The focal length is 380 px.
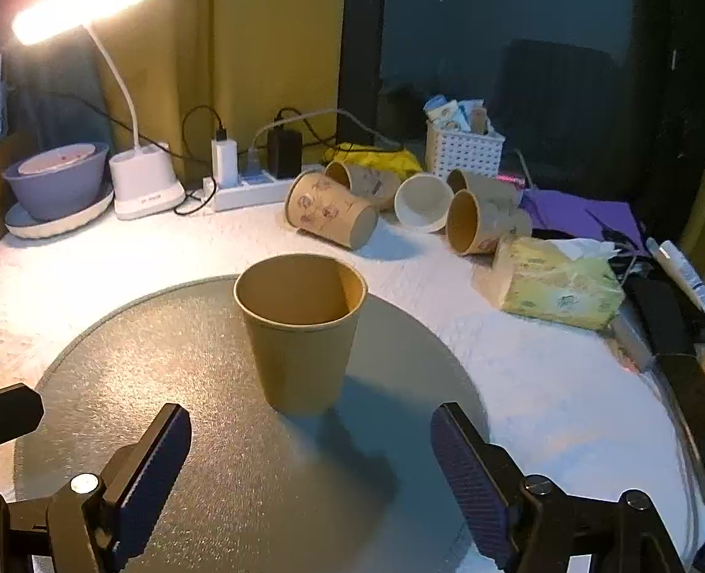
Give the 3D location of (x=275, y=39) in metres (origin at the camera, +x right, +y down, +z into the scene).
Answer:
(-0.093, -0.336, 0.428)

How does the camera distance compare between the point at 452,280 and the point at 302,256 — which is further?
the point at 452,280

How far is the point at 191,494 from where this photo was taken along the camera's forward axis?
167 mm

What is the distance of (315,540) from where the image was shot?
157 millimetres

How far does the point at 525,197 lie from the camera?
19.38 inches

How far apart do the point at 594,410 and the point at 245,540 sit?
0.841 feet

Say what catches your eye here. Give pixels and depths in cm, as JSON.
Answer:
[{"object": "lit desk lamp", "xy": [81, 16], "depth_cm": 24.2}, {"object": "power strip", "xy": [254, 188], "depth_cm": 48.3}, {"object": "plain brown paper cup", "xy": [300, 336], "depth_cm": 17.5}, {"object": "round grey mat", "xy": [204, 456], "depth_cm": 18.8}]

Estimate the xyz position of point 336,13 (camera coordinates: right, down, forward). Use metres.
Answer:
(-0.010, -0.370, 0.418)

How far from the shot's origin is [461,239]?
418mm

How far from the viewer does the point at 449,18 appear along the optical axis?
20.77 inches

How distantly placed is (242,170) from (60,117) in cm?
32.6

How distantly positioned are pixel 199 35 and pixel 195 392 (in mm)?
470

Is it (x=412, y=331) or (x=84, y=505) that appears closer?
(x=84, y=505)

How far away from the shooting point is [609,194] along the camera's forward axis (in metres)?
0.90

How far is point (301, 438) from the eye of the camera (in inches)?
8.18

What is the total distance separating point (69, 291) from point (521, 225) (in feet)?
1.59

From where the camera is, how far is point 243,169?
515mm

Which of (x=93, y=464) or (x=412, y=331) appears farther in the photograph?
(x=412, y=331)
